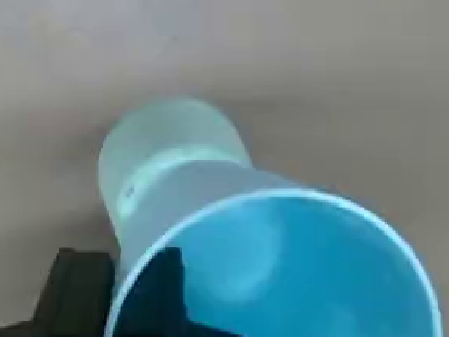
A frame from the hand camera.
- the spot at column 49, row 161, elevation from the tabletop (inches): 0.0
